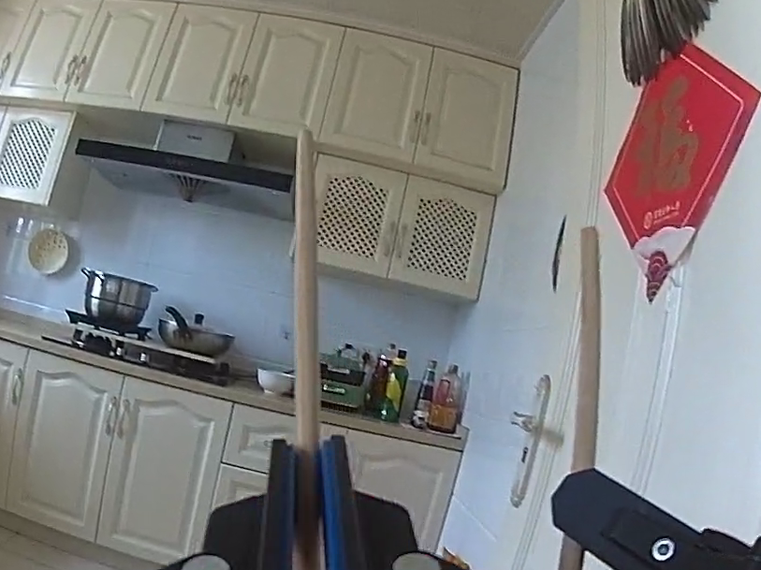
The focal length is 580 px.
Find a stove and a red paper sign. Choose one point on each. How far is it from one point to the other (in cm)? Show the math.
Stove: pixel (132, 346), depth ≈ 215.7 cm
Red paper sign: pixel (694, 114), depth ≈ 60.8 cm
Gap across the image ≈ 124.2 cm
Depth gap = 215.7 - 60.8 = 154.9 cm
Distance = √(gap across the image² + depth gap²) = √(124.2² + 154.9²) = 198.5 cm
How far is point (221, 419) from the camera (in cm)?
198.9
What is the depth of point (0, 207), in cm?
257.2
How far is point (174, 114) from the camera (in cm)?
222.8
